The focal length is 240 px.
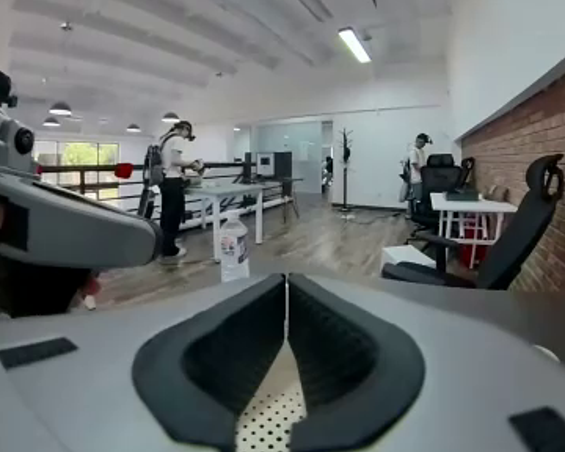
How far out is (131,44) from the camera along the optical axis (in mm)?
3429

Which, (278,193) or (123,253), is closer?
(123,253)

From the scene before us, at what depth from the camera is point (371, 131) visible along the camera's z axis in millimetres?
4396

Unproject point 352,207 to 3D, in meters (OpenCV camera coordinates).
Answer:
(1.511, -0.355, 5.060)

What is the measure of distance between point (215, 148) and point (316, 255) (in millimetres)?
3717

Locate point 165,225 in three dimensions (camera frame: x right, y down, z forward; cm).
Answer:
(-136.8, 3.6, 268.4)

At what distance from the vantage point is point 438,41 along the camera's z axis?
2695 mm

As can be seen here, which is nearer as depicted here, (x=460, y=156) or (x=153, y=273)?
(x=153, y=273)

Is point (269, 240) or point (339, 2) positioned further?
point (269, 240)

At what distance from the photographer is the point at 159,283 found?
6.856 feet

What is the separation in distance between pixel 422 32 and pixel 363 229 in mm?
3318

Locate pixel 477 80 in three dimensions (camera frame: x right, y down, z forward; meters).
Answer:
(1.781, -1.177, 1.475)

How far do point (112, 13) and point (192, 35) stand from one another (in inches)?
62.65

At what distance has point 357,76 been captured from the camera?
4.204m

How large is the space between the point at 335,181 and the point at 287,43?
3.068m

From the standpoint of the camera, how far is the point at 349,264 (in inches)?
99.01

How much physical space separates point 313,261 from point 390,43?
383.7 cm

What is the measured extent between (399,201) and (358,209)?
1.006 m

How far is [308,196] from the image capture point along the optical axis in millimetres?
5586

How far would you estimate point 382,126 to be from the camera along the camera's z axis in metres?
4.251

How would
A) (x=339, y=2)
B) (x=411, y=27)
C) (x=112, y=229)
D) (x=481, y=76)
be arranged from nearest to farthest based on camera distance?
(x=112, y=229) → (x=481, y=76) → (x=339, y=2) → (x=411, y=27)

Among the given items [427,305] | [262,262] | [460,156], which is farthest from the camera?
[460,156]

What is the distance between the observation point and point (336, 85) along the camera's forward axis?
14.742 ft
